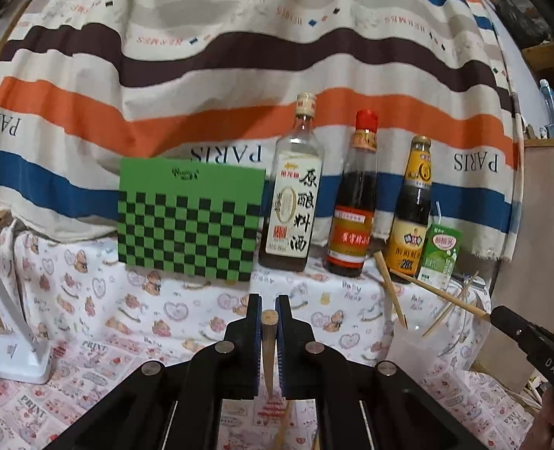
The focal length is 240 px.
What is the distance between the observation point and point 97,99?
23.4cm

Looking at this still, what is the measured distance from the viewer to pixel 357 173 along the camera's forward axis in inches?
12.86

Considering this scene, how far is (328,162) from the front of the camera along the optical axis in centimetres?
33.9

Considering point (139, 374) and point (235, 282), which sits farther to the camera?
point (235, 282)

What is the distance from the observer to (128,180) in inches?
9.10

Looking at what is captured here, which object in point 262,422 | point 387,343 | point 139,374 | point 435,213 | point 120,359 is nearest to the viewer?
point 139,374

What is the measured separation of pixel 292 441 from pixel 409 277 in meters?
0.290

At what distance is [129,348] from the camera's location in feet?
0.874

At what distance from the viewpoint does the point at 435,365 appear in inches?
12.26

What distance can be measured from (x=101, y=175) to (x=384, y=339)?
0.523 meters

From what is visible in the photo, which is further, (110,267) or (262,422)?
(110,267)

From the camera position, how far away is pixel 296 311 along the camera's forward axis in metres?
0.306

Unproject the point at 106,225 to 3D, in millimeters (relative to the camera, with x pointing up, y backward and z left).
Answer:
(4, -314, 279)

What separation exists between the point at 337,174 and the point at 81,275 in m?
0.425

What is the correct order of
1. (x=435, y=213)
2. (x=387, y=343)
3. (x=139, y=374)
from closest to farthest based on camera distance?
(x=139, y=374), (x=387, y=343), (x=435, y=213)

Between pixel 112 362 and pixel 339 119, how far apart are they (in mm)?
484

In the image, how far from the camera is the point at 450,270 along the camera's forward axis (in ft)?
1.078

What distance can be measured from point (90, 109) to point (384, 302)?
0.530 meters

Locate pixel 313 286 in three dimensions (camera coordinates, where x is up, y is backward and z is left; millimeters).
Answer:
(-81, -303, -49)

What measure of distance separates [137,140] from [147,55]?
0.548 feet

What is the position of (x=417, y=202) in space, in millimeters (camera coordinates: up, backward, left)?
(37, -323, -219)

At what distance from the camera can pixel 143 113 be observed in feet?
0.922

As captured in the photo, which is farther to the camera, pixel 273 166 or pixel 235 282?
pixel 273 166
